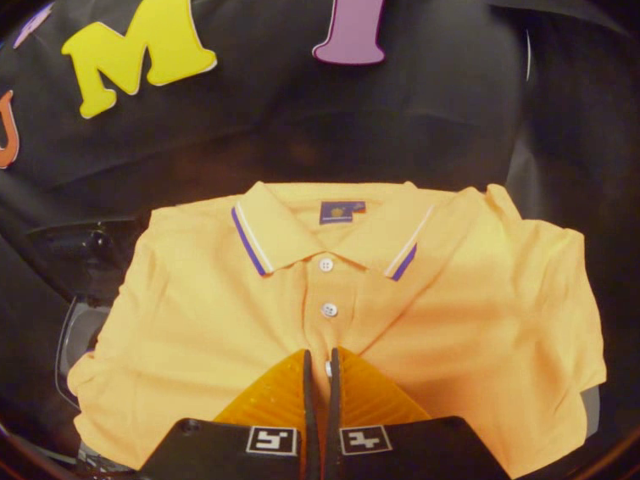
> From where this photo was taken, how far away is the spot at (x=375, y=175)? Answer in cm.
Roughly 63.2 cm.
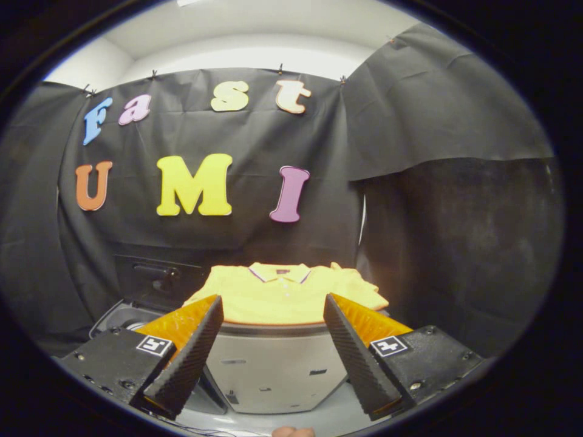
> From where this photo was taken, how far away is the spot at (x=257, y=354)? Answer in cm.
Roughly 29.1 cm.
